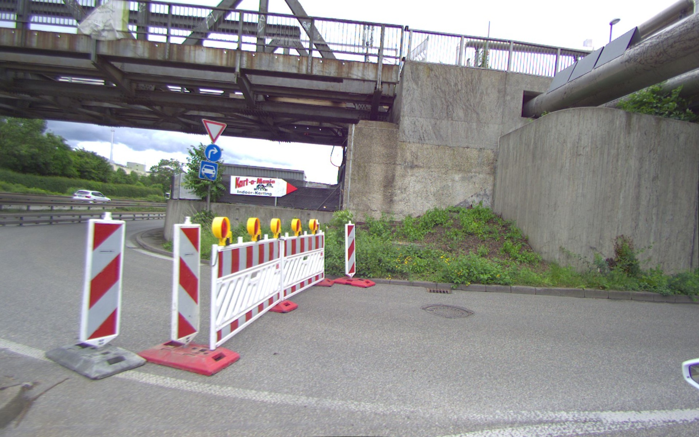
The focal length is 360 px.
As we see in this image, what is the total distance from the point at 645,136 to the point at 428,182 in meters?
6.06

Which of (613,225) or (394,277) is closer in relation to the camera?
(394,277)

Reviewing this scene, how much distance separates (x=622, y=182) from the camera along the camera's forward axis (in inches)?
359

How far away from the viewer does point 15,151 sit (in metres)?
60.4

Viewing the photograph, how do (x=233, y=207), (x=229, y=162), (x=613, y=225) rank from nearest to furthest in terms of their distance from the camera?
(x=613, y=225), (x=233, y=207), (x=229, y=162)

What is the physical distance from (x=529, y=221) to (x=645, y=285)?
304 cm

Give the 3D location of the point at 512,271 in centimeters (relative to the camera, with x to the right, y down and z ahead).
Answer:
(350, 107, 787)

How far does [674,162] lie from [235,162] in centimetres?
2303

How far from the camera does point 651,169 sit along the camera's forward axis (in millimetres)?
9198

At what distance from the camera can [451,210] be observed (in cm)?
1173

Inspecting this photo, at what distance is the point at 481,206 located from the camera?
37.9ft

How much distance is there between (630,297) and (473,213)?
15.3 ft

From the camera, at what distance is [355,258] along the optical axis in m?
8.14

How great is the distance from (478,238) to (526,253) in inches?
53.0

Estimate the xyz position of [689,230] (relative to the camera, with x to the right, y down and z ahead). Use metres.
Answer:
(8.82, 0.24, 9.37)

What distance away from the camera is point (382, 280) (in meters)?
7.94

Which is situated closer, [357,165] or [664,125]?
[664,125]

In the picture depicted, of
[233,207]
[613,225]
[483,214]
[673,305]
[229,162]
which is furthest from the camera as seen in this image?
[229,162]

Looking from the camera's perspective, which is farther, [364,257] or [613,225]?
[613,225]

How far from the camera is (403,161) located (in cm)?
1277

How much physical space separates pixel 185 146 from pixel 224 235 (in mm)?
3343

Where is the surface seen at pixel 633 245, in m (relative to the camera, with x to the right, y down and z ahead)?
(7.22, 0.61, 9.19)

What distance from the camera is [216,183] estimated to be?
12.7 meters
